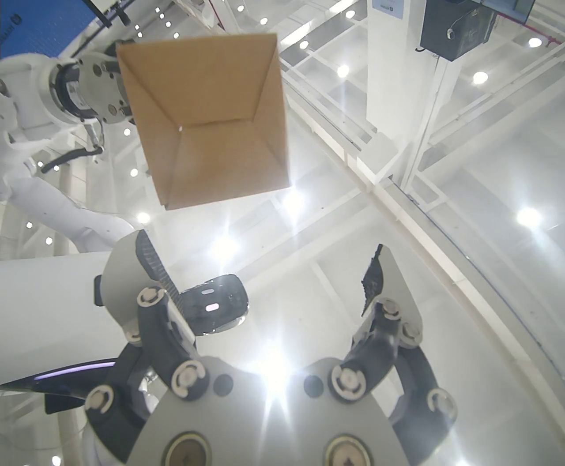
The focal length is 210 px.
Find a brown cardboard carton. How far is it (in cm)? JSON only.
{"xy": [206, 101], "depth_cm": 10.6}
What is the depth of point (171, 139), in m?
0.11
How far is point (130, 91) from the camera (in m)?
0.10
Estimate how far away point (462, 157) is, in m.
4.46
